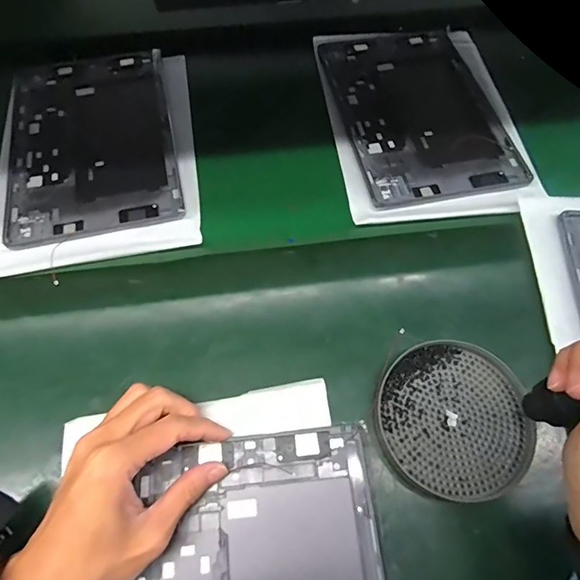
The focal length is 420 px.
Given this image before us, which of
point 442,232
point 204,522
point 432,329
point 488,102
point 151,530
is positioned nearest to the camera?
point 151,530

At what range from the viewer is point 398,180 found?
42.9 centimetres

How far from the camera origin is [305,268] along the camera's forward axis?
1.253ft

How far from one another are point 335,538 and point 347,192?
11.72 inches

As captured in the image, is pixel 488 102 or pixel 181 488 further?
pixel 488 102

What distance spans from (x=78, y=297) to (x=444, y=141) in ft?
1.299

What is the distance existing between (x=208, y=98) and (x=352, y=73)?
17.4 cm

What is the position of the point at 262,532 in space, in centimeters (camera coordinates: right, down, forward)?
(-1.9, 16.9, 29.6)

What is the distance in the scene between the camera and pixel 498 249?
0.387m

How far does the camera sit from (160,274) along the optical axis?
37.8 cm

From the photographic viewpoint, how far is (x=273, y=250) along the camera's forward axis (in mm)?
390

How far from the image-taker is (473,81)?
0.500m

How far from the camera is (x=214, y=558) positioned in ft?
0.944

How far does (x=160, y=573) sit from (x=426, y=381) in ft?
0.765

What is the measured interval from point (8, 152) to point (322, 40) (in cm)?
38.3

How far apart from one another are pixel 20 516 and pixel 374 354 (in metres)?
0.287

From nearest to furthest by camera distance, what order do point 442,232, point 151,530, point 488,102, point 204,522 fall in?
1. point 151,530
2. point 204,522
3. point 442,232
4. point 488,102

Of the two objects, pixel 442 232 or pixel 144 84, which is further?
pixel 144 84

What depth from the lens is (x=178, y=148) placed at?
1.467 feet

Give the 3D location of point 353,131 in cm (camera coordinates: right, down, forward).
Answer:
(6.9, -17.2, 45.9)

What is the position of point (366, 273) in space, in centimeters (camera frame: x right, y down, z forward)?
(6.9, -1.4, 37.9)

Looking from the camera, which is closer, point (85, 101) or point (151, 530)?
point (151, 530)

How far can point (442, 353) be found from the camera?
34.2 centimetres
